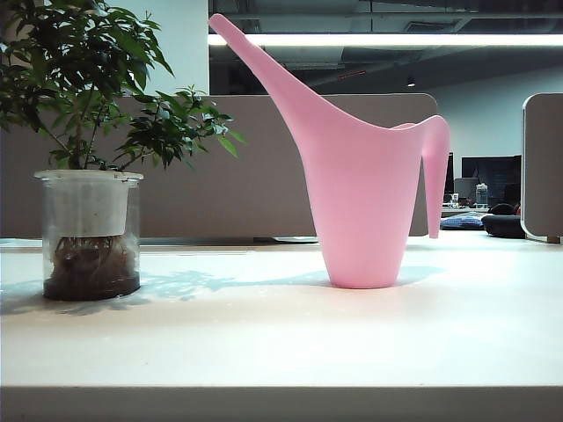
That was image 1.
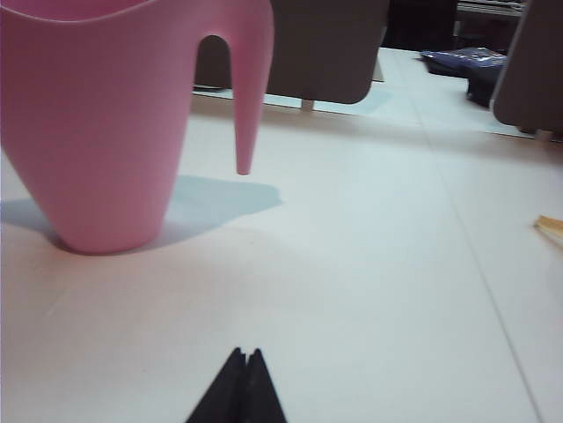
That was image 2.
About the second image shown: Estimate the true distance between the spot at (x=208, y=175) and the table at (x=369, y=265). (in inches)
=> 8.8 inches
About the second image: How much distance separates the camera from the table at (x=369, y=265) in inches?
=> 14.0 inches
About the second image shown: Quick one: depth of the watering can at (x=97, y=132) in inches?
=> 10.5 inches
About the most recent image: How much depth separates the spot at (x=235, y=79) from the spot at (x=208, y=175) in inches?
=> 6.0 inches
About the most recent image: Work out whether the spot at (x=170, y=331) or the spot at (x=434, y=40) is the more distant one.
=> The spot at (x=434, y=40)
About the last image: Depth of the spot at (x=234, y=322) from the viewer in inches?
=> 11.4 inches
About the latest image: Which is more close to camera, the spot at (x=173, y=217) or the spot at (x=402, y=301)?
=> The spot at (x=402, y=301)
